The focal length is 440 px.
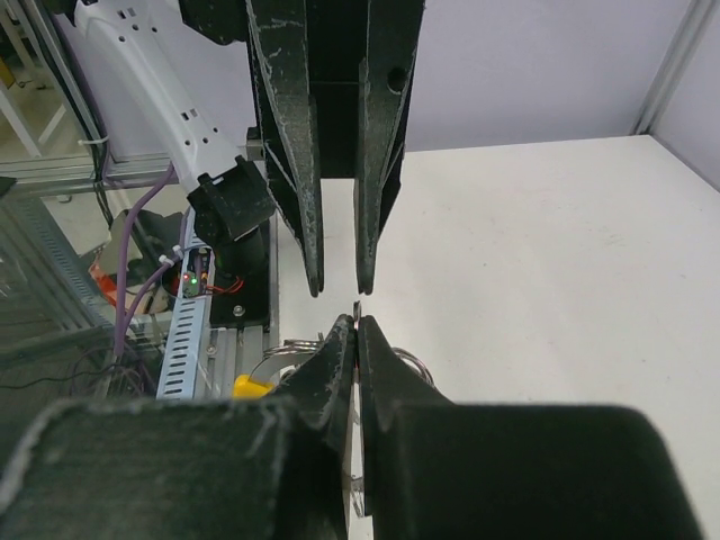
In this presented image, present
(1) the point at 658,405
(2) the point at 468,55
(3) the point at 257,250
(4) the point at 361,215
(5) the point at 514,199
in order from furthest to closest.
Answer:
(2) the point at 468,55 > (5) the point at 514,199 > (3) the point at 257,250 > (1) the point at 658,405 > (4) the point at 361,215

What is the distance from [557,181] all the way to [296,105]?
2.155 feet

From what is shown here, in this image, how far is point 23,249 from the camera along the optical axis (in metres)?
0.801

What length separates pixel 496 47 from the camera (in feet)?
2.367

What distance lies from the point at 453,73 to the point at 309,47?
64.9cm

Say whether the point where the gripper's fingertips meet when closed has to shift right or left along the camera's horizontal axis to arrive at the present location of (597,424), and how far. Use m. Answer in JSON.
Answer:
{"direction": "right", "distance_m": 0.020}

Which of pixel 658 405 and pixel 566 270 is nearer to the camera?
pixel 658 405

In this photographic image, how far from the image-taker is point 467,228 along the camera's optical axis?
2.072ft

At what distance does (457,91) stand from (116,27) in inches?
21.45

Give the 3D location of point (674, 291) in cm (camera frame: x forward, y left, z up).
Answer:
(54.8, -39.6, -2.4)

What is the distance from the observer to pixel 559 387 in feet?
1.496

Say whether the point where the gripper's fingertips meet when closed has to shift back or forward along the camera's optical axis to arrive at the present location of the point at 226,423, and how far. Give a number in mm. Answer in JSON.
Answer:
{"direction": "back", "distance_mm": 116}

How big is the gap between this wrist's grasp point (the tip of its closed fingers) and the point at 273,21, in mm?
110

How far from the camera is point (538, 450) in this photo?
1.26 inches

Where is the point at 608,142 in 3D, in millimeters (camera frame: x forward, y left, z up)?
(800, -454, 241)

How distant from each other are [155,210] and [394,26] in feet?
2.280

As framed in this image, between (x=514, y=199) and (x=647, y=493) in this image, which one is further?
(x=514, y=199)

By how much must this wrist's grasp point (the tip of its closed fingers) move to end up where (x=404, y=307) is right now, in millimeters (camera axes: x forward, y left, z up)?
(382, -53, -24)

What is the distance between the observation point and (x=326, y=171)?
218mm

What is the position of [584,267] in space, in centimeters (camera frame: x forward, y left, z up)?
(57.8, -29.6, 0.8)

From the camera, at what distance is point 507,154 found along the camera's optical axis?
771mm

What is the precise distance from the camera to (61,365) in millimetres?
878

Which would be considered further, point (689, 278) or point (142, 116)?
point (142, 116)

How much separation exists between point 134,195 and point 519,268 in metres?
0.640

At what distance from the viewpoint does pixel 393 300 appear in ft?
1.768

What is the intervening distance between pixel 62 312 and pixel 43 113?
202.4 cm

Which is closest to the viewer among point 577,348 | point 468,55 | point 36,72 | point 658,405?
point 658,405
